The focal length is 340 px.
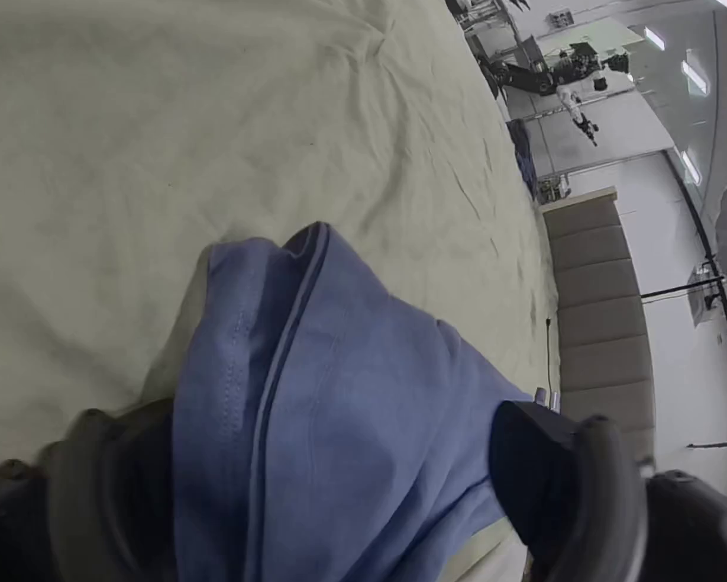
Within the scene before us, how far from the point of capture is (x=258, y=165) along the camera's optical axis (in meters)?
0.117

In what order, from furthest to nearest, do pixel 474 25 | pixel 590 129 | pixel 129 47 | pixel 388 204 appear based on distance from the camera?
pixel 474 25 → pixel 590 129 → pixel 388 204 → pixel 129 47

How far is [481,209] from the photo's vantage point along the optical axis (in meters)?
0.395

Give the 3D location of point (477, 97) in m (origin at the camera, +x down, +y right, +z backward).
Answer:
(-0.393, 0.240, -0.591)

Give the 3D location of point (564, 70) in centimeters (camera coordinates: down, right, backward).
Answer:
(-168.8, 162.2, -195.7)

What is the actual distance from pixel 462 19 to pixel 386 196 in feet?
14.851

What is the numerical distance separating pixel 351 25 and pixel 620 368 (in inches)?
49.39

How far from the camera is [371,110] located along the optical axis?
197 millimetres

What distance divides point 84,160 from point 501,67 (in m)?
2.973

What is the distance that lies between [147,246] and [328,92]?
0.429 feet

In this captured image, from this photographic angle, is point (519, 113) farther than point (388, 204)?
Yes

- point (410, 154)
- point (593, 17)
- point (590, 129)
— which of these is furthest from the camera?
point (593, 17)

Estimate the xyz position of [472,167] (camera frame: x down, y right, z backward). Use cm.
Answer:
(-15.4, 14.0, -39.4)

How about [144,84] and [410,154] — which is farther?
[410,154]

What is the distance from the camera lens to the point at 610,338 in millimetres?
993

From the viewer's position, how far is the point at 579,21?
11.753ft

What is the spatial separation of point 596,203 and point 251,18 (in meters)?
1.550

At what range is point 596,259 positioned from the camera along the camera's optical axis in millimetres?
1130

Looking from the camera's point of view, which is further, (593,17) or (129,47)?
(593,17)

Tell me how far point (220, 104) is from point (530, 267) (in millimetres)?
746

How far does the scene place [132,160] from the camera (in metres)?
0.077

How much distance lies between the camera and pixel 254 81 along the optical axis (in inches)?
4.60

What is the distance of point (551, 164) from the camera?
8.825 ft
